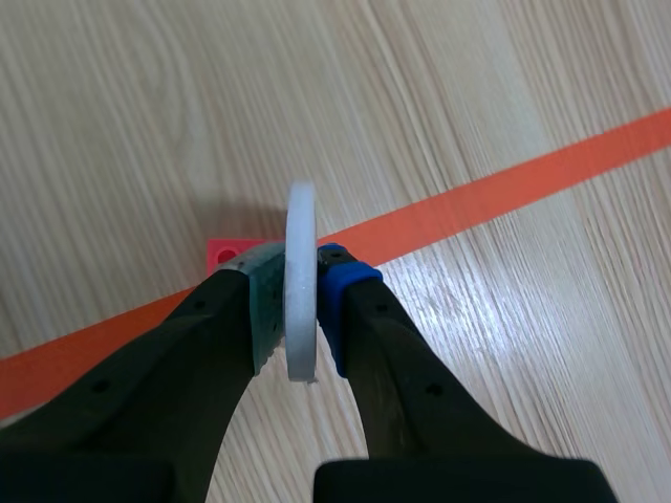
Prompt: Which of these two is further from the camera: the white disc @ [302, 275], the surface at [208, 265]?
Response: The surface at [208, 265].

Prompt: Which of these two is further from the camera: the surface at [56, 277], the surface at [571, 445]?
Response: The surface at [571, 445].

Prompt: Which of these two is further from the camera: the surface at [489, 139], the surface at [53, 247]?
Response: The surface at [489, 139].

